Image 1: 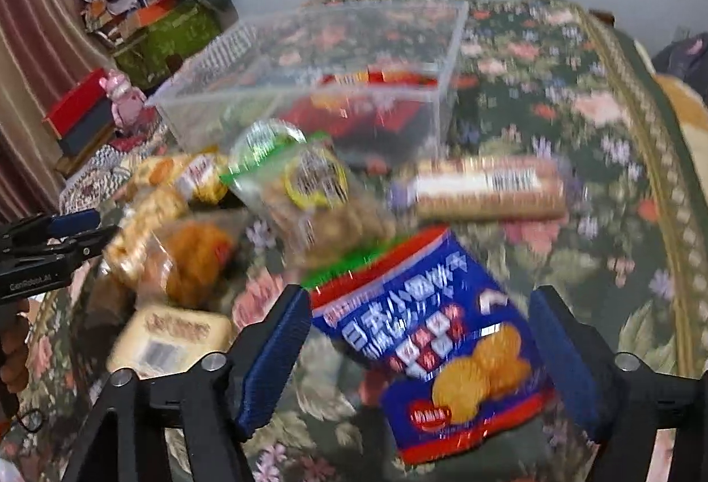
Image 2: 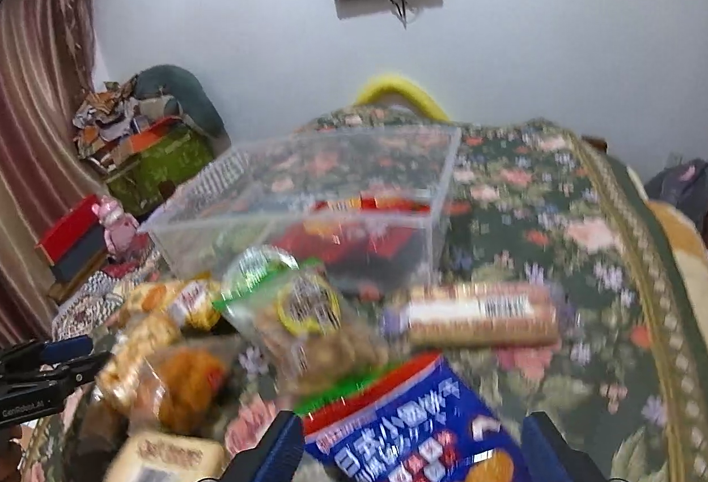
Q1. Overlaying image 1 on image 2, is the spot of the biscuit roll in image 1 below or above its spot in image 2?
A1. above

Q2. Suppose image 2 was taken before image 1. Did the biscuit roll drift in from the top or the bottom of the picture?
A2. the bottom

